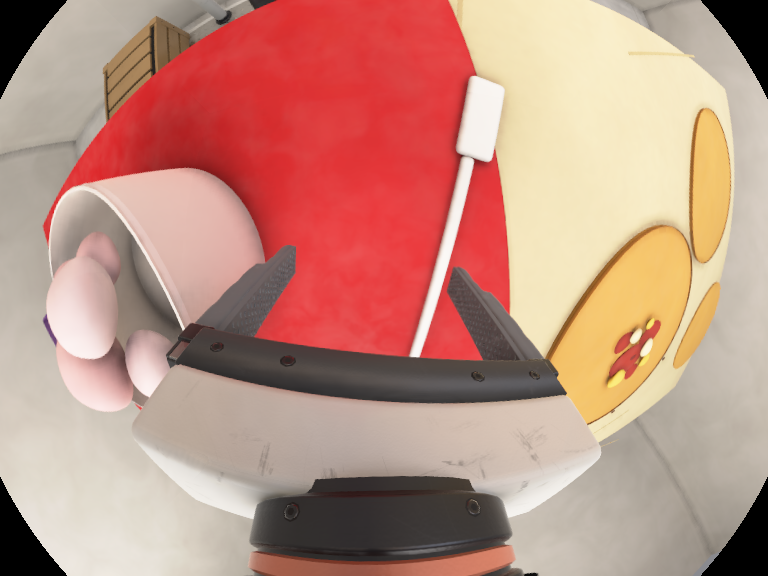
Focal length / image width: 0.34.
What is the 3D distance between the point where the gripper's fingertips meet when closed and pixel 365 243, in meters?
0.068

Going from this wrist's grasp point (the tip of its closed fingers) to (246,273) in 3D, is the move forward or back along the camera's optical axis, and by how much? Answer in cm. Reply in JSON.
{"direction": "back", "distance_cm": 7.0}

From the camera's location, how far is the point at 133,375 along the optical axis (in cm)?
12.7

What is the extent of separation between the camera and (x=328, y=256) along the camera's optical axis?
0.892ft

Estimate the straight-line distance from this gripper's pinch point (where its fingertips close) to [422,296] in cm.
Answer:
10.6

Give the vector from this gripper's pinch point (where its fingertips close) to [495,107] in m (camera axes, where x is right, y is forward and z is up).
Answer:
(0.119, -0.012, 0.164)

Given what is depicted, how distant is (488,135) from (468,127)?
0.022m

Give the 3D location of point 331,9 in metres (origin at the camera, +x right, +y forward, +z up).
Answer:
(-0.055, 0.150, 0.289)

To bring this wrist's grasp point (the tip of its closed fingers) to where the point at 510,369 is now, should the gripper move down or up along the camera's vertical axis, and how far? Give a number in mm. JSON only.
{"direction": "down", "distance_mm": 44}

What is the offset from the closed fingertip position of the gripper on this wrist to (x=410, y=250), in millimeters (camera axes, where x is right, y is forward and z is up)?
(36, 65, 25)

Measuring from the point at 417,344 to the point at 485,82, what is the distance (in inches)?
12.15

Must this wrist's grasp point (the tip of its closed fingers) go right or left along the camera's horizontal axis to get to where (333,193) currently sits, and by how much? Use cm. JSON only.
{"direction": "left", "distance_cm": 4.3}

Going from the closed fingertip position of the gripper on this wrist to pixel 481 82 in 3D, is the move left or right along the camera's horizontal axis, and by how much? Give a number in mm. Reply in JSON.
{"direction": "right", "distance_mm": 104}

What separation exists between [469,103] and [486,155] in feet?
0.183

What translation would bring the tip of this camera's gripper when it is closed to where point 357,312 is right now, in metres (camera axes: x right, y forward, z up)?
(-0.023, 0.095, -0.044)

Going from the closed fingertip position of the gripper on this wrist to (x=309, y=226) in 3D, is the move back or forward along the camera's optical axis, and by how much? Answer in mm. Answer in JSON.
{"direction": "forward", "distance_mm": 49}

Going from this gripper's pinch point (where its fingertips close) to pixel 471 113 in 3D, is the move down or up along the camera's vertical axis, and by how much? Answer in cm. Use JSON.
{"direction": "up", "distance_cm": 15.3}

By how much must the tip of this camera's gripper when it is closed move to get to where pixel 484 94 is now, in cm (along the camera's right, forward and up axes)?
(10.7, -1.7, 17.5)

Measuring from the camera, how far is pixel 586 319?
0.313 metres

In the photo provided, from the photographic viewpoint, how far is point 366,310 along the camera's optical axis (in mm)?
302
